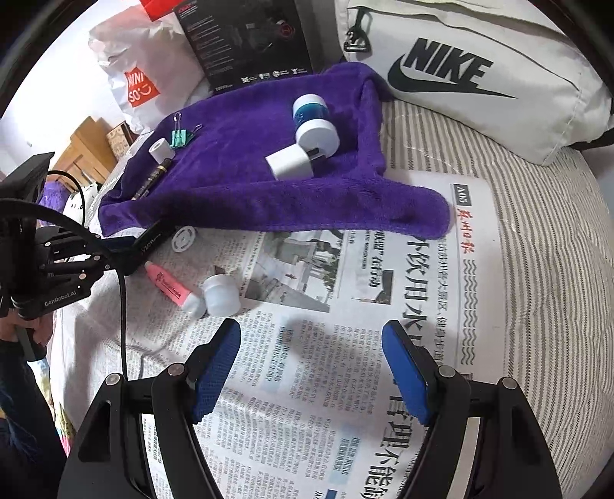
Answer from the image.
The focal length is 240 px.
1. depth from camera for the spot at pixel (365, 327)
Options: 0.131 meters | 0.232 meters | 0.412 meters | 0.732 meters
0.131 meters
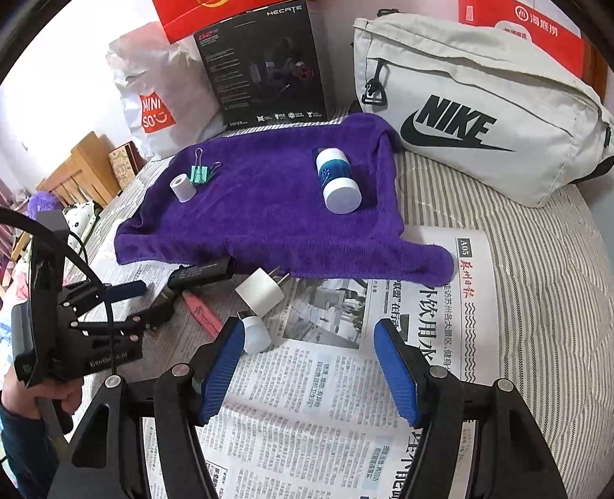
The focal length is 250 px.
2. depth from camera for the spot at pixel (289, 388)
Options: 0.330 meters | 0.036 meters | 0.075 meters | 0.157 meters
0.157 meters
